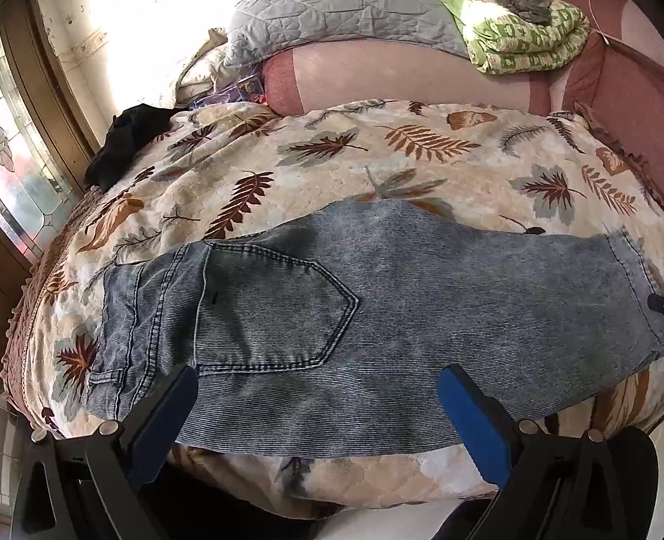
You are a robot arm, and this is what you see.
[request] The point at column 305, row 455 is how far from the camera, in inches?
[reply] 5.9
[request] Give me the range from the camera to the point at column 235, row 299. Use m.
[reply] 0.219
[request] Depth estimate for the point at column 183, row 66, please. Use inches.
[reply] 21.5
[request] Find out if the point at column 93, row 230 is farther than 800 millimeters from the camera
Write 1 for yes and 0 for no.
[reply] 0
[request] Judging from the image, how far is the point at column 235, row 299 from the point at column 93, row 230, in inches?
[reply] 17.6
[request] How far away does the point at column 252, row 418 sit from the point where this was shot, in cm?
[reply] 16.4
